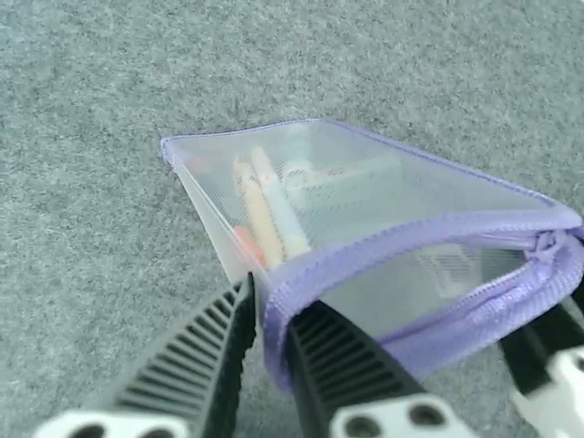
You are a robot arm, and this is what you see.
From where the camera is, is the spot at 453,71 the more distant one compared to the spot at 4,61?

Yes.

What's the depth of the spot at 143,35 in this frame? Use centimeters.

29 cm from the camera.

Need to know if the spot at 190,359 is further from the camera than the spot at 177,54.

No.

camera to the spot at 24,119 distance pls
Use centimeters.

27 cm.

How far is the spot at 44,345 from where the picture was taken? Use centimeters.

I'd estimate 25 cm.

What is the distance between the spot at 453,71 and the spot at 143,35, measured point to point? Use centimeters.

They're about 25 cm apart.

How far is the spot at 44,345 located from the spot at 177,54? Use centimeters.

They're about 21 cm apart.

